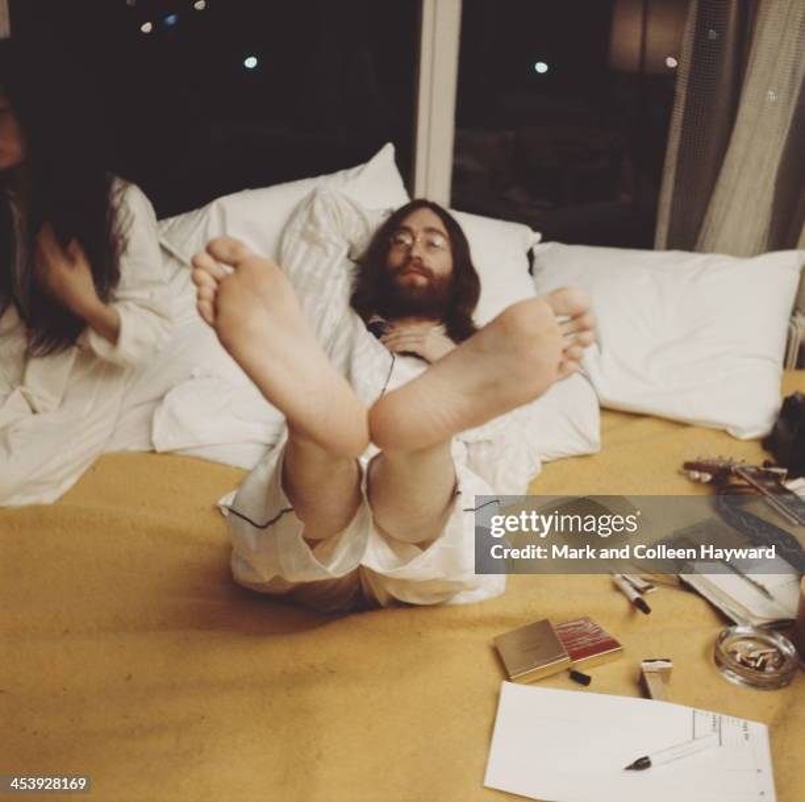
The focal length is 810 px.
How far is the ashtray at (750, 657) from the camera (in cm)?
110.0
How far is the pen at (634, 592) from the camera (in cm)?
122.7
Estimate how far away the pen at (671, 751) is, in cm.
94.7
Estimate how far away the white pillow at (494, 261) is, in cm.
202.0
